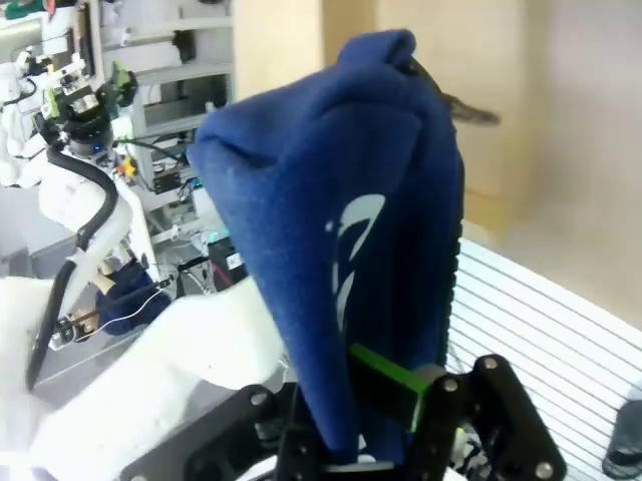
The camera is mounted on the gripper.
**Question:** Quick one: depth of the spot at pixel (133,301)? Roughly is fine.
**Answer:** I'd say 219 centimeters.

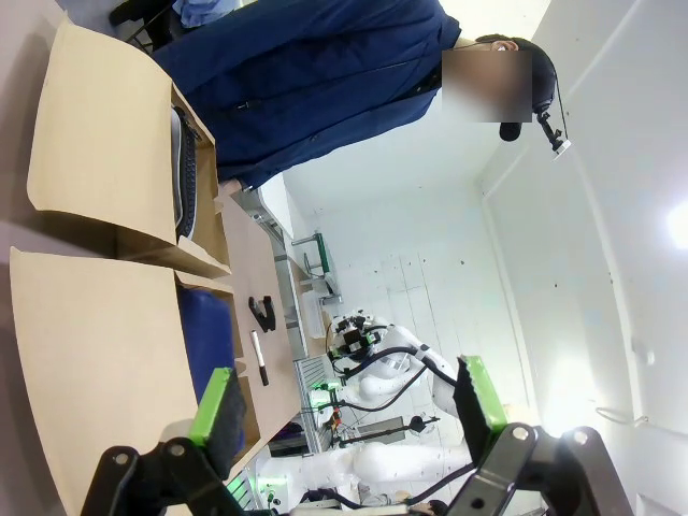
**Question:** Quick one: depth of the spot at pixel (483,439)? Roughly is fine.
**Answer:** I'd say 10 centimeters.

